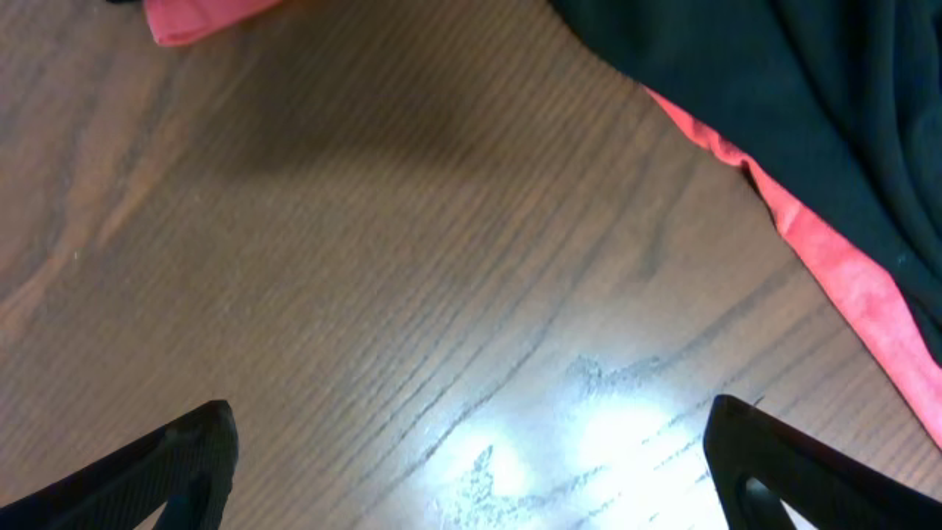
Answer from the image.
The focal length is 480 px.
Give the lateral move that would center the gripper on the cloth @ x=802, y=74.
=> That's 5.0 in right.
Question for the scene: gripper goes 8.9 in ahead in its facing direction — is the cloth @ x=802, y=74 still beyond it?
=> No.
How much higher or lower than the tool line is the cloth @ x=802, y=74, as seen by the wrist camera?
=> Target offset 2.4 in up.
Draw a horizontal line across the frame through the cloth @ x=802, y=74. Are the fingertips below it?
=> Yes.
